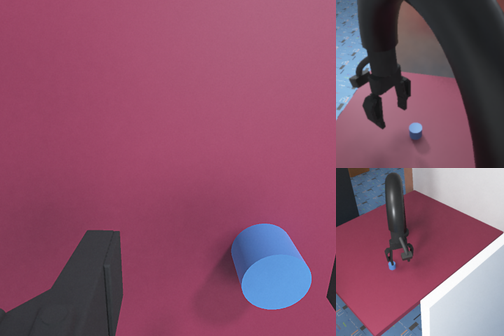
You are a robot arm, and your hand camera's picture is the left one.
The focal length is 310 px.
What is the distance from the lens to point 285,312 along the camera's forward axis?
19.5cm

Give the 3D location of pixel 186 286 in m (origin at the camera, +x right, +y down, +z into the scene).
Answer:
(0.011, 0.071, 0.187)

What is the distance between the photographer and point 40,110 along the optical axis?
0.486 ft

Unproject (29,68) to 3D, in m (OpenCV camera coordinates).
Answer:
(-0.062, -0.045, 0.141)

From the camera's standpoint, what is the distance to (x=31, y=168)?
0.16 meters

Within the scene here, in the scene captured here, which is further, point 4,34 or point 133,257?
point 133,257

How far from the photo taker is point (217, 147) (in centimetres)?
15.5

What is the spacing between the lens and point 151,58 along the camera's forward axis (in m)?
0.14

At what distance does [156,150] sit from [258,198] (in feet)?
0.20

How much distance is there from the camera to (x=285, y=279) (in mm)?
152

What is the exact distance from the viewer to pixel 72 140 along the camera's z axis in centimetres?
15.4

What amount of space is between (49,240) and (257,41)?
0.482 feet

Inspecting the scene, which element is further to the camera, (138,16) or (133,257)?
(133,257)

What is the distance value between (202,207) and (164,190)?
2.2 centimetres

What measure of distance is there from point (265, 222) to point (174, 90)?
0.284ft

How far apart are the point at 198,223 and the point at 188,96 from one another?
0.07 meters

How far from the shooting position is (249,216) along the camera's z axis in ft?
0.56

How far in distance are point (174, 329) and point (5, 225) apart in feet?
0.40

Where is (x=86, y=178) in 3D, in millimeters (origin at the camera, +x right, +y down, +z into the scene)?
(-42, 5, 161)

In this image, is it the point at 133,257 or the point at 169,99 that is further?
the point at 133,257

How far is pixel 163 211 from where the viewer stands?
0.553 ft
